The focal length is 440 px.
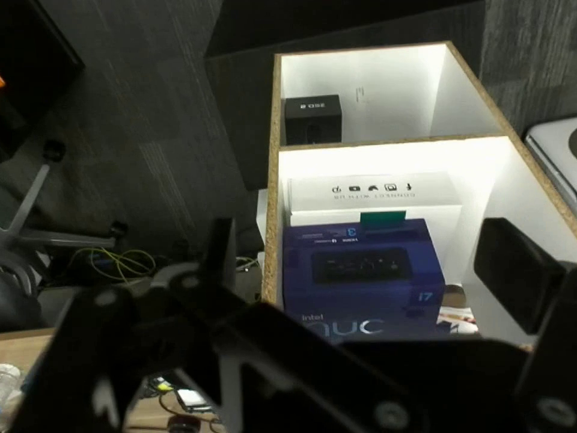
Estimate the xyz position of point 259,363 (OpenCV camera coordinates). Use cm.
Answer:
(-0.6, 2.9, 8.8)

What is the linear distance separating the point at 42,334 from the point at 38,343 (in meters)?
0.022

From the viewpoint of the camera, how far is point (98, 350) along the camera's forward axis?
3.42 inches

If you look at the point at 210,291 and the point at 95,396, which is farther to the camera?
the point at 210,291

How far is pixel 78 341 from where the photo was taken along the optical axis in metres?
0.089

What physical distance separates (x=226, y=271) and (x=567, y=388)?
8.6 cm

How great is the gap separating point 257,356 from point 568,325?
0.212ft

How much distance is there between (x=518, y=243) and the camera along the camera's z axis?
14.0 cm

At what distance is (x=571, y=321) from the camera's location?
0.306ft

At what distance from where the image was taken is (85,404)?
0.074 m

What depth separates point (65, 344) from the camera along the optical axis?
0.088 meters

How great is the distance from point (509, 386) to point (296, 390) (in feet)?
0.123

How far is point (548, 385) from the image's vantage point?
0.073 metres

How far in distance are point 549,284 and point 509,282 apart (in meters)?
0.015

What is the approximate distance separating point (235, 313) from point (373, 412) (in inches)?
1.49

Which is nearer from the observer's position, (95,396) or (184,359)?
(95,396)

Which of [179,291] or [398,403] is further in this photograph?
[179,291]

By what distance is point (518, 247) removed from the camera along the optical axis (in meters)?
0.138

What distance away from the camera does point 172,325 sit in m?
0.111

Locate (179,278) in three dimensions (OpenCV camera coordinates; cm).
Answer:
(-2.8, 1.6, 11.3)

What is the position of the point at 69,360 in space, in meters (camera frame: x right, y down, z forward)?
(-0.042, 0.028, 0.084)
